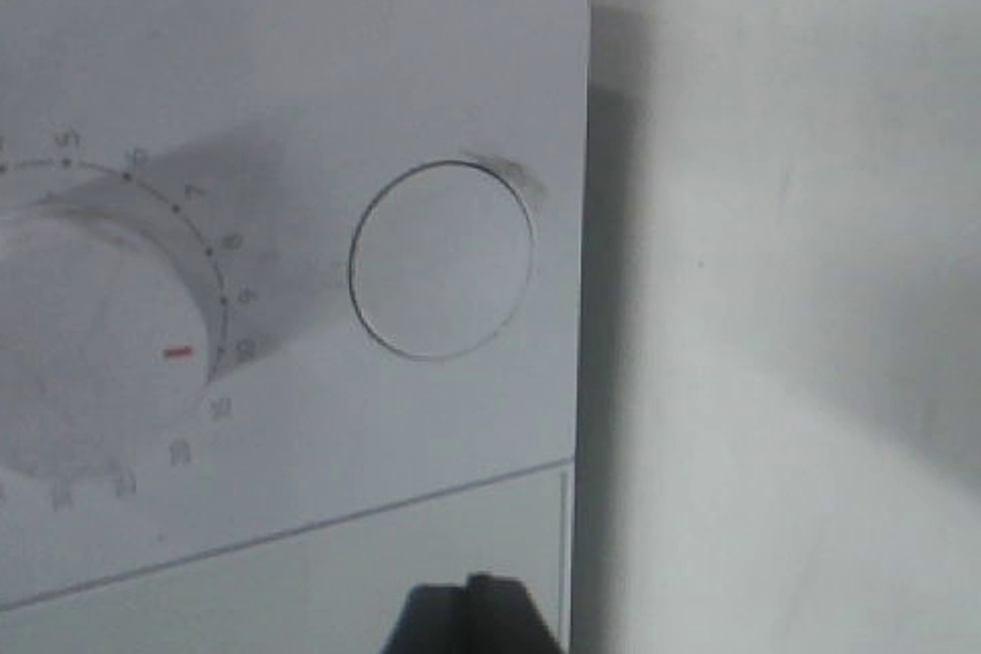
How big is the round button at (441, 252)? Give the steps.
Physical span: about 3.5 cm
Edges: (441, 161), (441, 360)
Span in pixels = 360 - 161 = 199 px
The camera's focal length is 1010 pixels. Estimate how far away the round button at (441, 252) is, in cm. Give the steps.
Distance from the camera = focal length * physical span / span in pixels = 1010 * 3.5 / 199 = 17.8 cm
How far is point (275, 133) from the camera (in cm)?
15.5
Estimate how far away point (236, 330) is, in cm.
16.4
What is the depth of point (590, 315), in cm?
22.1
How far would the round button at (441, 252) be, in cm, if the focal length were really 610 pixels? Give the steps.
Distance from the camera = focal length * physical span / span in pixels = 610 * 3.5 / 199 = 10.7 cm
